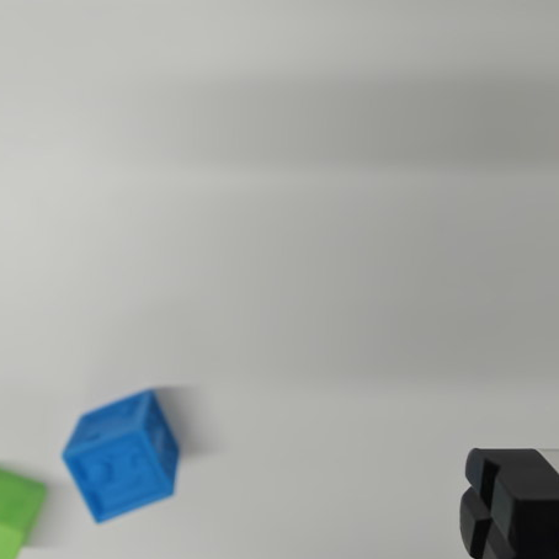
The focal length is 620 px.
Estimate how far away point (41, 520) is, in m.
0.454
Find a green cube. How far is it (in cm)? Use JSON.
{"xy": [8, 499], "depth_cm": 42.0}
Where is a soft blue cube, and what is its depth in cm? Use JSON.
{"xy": [120, 454], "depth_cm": 38.5}
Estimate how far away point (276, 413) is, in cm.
43.5
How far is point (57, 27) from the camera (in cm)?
37.0
